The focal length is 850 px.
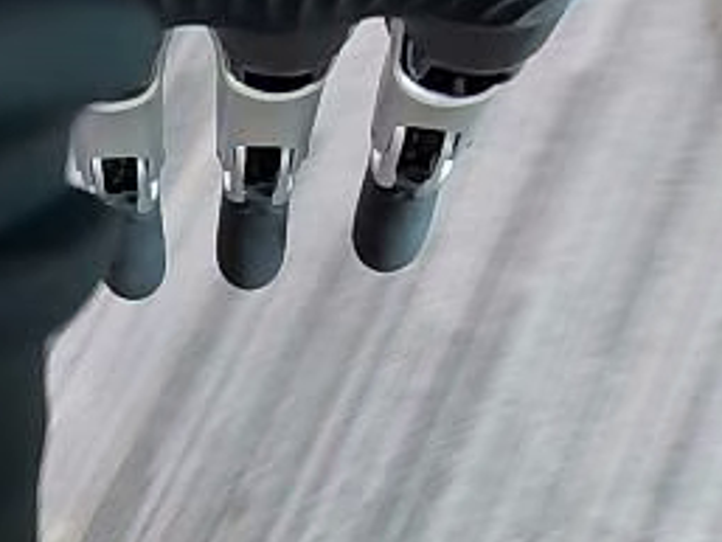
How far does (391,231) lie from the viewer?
0.181 m

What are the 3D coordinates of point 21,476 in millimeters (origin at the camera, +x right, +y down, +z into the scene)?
(-28, 17, 66)

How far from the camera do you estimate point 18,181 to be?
61mm

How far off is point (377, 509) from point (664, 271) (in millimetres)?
243

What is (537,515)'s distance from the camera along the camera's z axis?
0.553 meters

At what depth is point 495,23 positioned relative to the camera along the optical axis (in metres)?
0.100

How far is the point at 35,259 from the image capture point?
0.206 ft

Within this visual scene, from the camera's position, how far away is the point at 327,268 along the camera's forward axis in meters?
0.607

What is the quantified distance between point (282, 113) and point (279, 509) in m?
0.436

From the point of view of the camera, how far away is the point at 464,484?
556 mm

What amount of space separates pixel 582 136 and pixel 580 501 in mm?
249

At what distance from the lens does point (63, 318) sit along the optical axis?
65 mm

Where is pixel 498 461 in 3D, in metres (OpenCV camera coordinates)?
(0.086, 0.123, 0.562)

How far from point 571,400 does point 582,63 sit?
242 millimetres

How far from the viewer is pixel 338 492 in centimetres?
55.2

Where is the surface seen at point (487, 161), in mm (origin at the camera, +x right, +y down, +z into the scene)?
(84, -75, 633)
